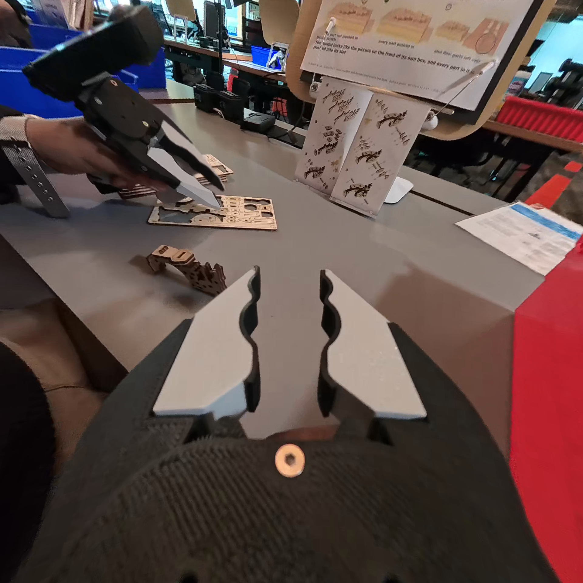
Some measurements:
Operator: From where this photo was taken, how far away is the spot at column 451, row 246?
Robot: 390mm.
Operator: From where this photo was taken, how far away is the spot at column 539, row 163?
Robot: 1457mm.
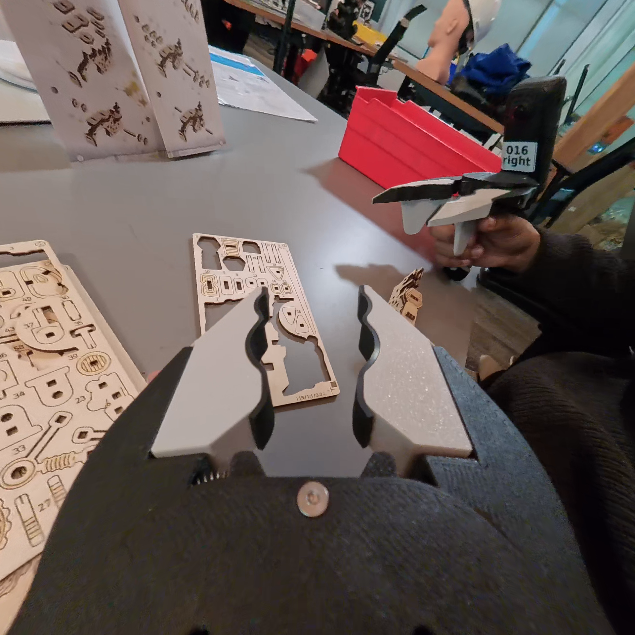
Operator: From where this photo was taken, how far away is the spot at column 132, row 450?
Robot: 62mm.
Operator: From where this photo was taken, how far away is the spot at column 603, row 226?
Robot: 3281mm.
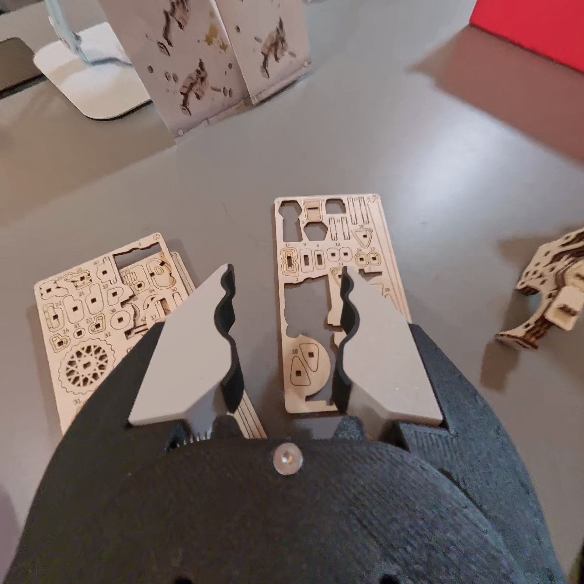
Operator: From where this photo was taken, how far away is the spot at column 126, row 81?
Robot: 266mm.
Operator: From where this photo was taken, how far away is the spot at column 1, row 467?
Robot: 141mm.
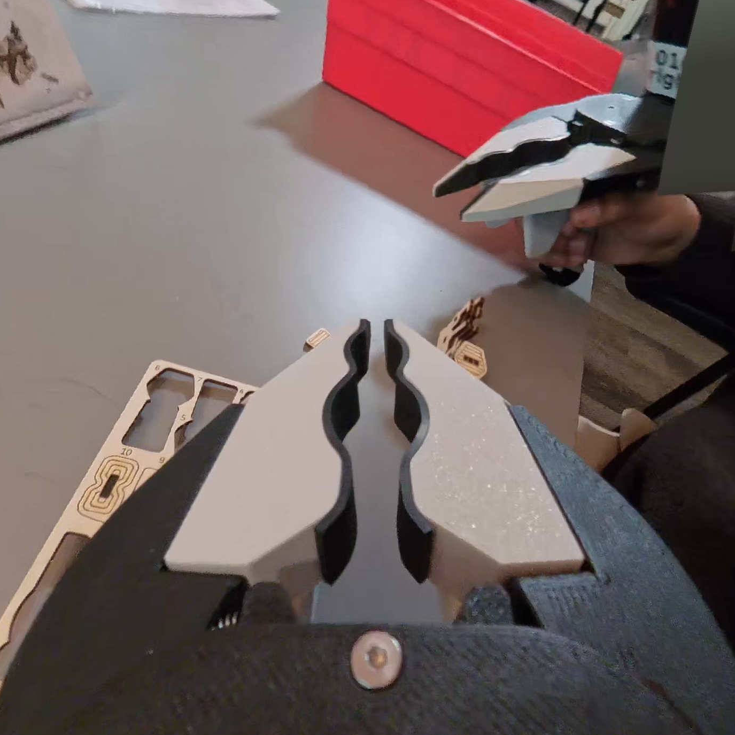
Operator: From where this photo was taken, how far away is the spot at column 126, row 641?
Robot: 57mm.
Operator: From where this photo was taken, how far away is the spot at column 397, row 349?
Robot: 124mm.
